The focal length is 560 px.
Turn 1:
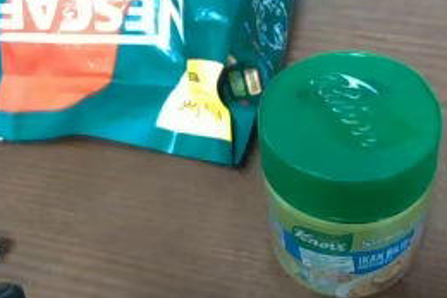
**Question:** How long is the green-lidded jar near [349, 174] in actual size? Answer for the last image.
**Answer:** 0.099 m

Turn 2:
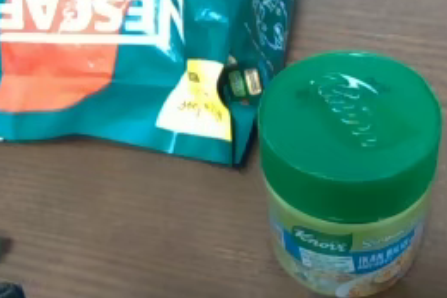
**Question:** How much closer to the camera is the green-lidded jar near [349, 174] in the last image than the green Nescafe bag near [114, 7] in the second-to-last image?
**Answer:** 0.110 m

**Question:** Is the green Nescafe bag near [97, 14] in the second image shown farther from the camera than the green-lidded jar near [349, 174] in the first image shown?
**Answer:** yep

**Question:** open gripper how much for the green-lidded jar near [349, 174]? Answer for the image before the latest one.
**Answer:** 0.060 m

